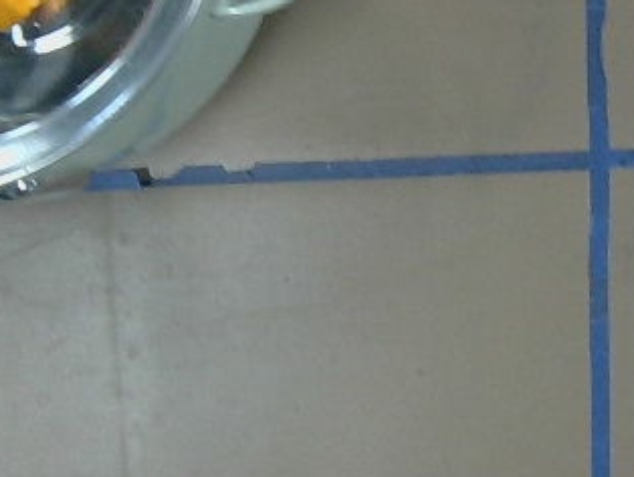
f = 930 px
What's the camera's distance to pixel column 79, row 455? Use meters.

The distance from the camera to pixel column 79, row 455 is 0.517 meters.

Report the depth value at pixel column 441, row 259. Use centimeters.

The depth of pixel column 441, row 259 is 47.6 centimeters.

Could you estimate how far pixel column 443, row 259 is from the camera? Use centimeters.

Pixel column 443, row 259 has a depth from the camera of 47.6 centimeters.

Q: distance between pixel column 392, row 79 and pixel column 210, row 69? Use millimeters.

A straight line from pixel column 392, row 79 to pixel column 210, row 69 would be 111 millimeters long.

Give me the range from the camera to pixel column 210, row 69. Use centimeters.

Pixel column 210, row 69 lies at roughly 38.6 centimeters from the camera.

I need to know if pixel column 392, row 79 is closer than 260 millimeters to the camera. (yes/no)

no

